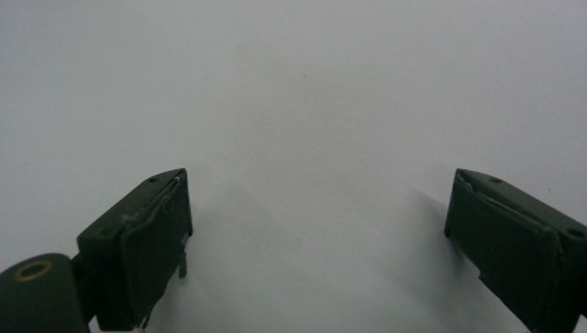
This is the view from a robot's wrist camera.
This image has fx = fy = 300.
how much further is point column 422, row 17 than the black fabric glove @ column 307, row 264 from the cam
not in view

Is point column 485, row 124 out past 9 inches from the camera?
no

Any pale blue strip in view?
no

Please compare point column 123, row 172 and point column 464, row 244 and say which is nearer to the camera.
point column 464, row 244

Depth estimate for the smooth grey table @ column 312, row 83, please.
5.3 inches

